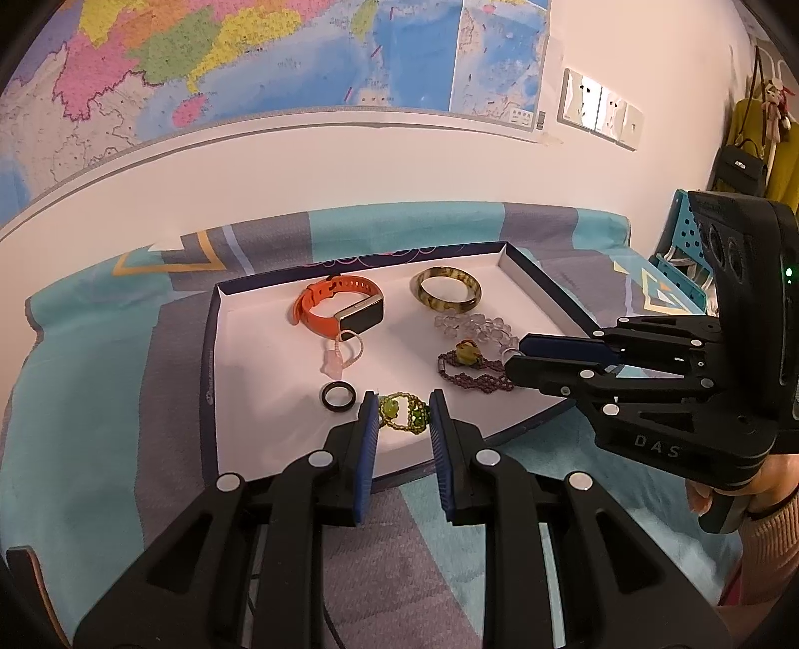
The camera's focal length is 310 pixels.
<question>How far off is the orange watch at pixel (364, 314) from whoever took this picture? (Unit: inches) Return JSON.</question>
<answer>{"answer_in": 9.0}</answer>
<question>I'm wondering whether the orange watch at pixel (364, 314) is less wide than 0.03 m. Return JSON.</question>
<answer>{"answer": false}</answer>
